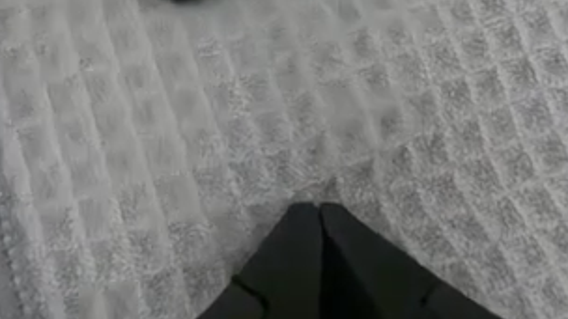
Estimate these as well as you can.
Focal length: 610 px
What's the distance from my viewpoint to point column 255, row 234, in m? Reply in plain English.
Point column 255, row 234 appears at a camera distance of 0.109 m.

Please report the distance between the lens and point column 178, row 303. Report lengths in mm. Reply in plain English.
The distance from the camera to point column 178, row 303 is 107 mm.

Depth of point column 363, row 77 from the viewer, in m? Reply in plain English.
Point column 363, row 77 is at a depth of 0.113 m.

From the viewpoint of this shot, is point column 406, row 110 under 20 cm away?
yes

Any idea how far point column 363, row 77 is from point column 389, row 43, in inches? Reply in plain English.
The estimated distance from point column 389, row 43 to point column 363, row 77 is 0.3 in.

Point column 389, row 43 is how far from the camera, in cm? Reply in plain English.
Point column 389, row 43 appears at a camera distance of 11.5 cm.

